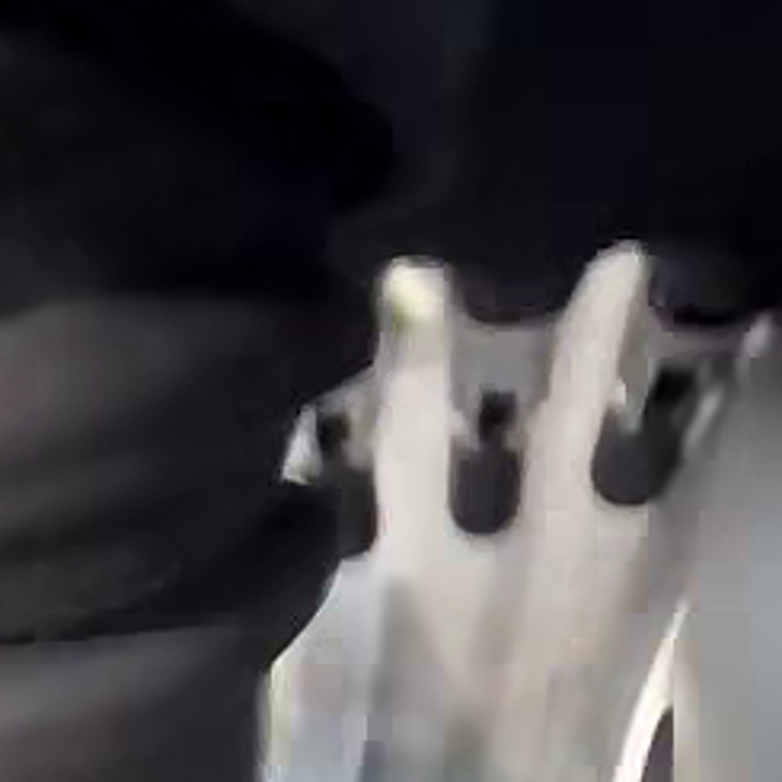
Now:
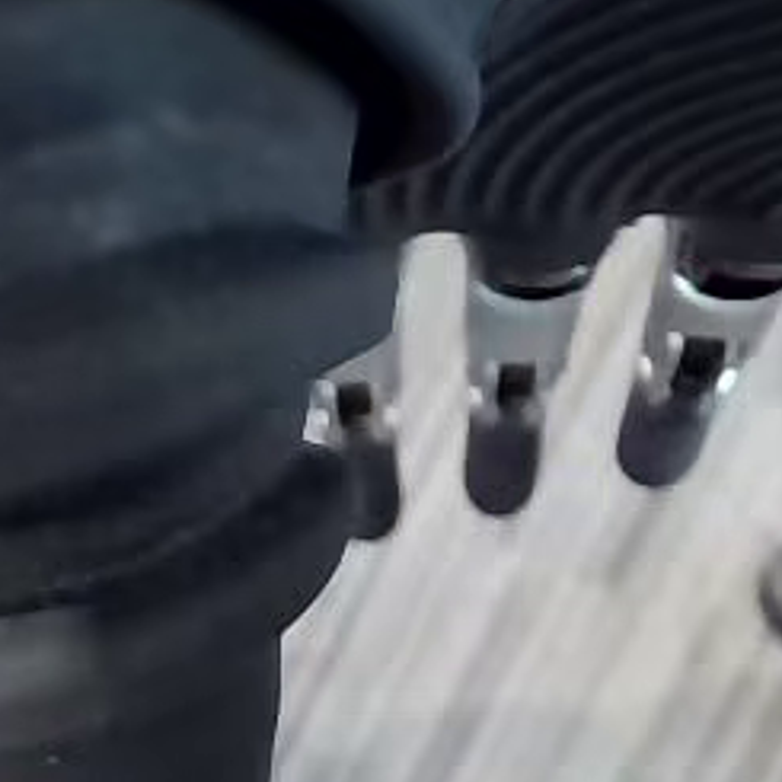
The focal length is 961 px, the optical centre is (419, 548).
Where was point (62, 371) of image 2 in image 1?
on the gripper
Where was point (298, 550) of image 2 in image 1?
on the gripper
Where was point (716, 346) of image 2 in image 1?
on the gripper
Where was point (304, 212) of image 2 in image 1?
on the gripper
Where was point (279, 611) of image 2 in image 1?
on the gripper
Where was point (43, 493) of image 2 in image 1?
on the gripper
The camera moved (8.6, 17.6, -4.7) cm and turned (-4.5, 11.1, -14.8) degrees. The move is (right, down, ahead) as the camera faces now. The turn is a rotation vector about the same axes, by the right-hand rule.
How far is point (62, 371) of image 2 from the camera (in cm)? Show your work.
Same point in image 1: it moves with the camera, so can't triangulate
Depth ≈ 5.0 cm
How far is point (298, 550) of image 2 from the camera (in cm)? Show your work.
Same point in image 1: it moves with the camera, so can't triangulate
Depth ≈ 6.7 cm
